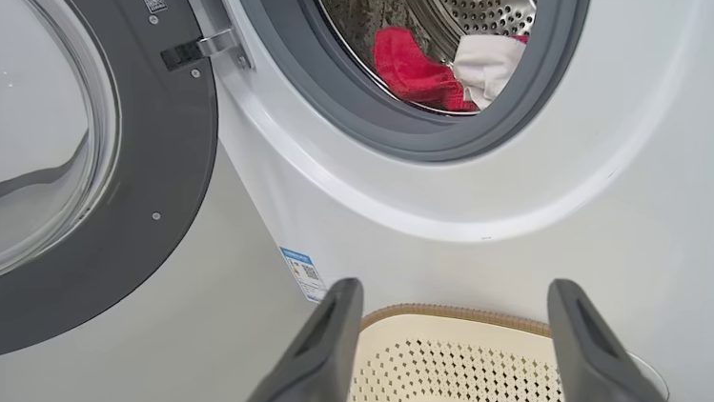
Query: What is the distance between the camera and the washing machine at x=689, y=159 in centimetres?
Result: 25.1 cm.
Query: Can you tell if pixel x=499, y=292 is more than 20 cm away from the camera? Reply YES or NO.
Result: YES.
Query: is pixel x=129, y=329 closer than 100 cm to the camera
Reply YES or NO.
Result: YES.
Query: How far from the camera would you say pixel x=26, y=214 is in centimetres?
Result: 45.6 cm.
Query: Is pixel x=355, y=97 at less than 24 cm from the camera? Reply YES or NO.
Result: NO.
